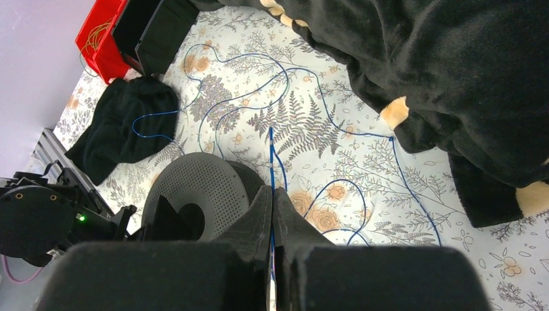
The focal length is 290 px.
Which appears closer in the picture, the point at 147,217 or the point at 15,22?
the point at 147,217

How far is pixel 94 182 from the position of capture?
2.027 feet

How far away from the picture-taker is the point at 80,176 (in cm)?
67.5

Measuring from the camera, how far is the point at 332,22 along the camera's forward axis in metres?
0.31

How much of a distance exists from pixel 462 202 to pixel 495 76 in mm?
145

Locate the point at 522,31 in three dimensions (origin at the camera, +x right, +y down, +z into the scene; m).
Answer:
(0.156, -0.078, 0.182)

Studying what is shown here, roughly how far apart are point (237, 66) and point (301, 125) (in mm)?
174

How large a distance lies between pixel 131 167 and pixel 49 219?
35.2cm

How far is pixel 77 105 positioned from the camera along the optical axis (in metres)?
0.76

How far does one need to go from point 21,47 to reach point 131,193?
491 mm

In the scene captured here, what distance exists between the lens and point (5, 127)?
2.482 feet

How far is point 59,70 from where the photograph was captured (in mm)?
783

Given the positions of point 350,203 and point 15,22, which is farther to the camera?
point 15,22

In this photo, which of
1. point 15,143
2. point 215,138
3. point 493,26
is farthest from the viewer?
point 15,143

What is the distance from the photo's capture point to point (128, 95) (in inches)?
22.74

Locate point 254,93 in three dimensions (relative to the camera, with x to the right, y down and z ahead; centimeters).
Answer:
(-3.3, -10.0, 47.6)

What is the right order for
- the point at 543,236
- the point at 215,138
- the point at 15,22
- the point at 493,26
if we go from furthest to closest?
1. the point at 15,22
2. the point at 215,138
3. the point at 543,236
4. the point at 493,26

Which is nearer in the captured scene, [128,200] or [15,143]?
[128,200]

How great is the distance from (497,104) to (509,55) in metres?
0.04

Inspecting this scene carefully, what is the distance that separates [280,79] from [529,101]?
318 mm

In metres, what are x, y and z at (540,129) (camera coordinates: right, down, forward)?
(0.189, -0.019, 0.205)

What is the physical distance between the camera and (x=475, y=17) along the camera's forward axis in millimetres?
197

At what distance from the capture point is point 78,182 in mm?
671
